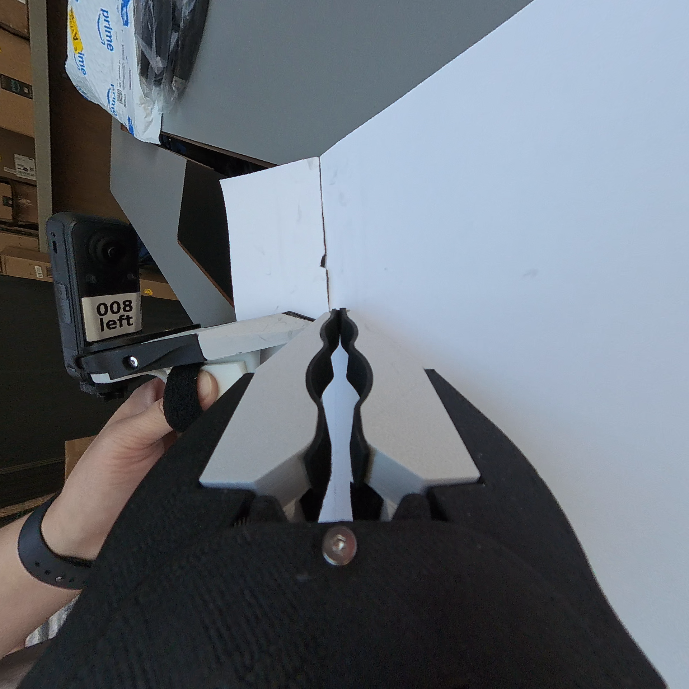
Input: Depth comparison between the spot at column 27, row 408 and the spot at column 318, row 462: which is farther?
Output: the spot at column 27, row 408
Input: What is the depth value of the spot at column 354, row 87 in cm?
Output: 14.7 cm
Input: At what distance from the camera does the spot at column 41, row 297 appear in cm?
Output: 213.2 cm
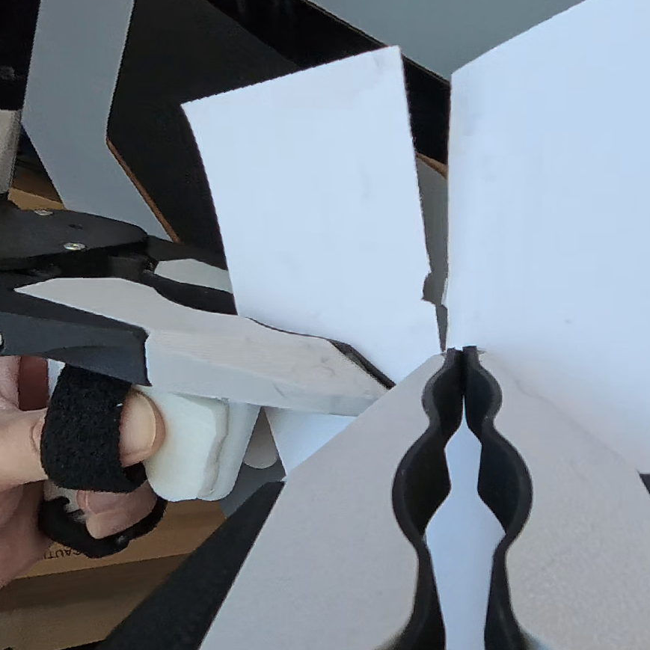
Input: Depth comparison between the spot at column 329, row 36 and the spot at column 406, row 565: which is farther?
Output: the spot at column 329, row 36
Input: What is the depth value of the spot at column 529, row 198 in cm?
Output: 14.2 cm
Input: At what distance from the camera does the spot at column 476, row 50 appear in cm?
Output: 16.4 cm
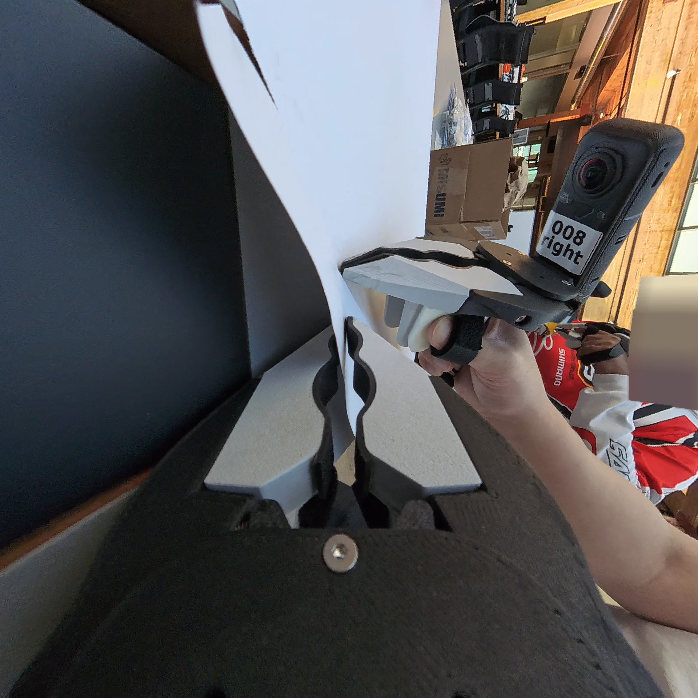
Input: Depth comparison between the spot at column 474, row 293 and the spot at column 533, row 402: which is farther?
Output: the spot at column 533, row 402
Input: What is the depth value of the spot at column 181, row 149 in cm?
Output: 7.1 cm
Input: At what distance from the camera does the spot at column 417, row 125 appear in cm?
Output: 24.8 cm
